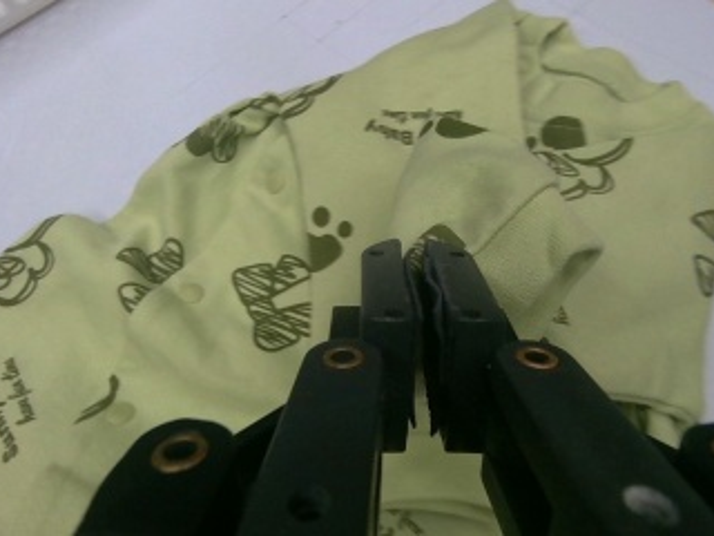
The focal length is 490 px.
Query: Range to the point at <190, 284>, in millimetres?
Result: Approx. 195 millimetres.
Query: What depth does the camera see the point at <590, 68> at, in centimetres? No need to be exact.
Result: Approx. 21 centimetres.
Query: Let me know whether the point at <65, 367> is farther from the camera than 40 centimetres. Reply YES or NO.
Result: NO.
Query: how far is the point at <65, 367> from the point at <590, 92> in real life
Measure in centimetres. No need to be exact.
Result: Approx. 24 centimetres.
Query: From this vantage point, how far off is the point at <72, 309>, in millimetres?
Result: Approx. 196 millimetres.
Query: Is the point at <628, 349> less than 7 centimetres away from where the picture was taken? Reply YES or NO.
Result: NO.
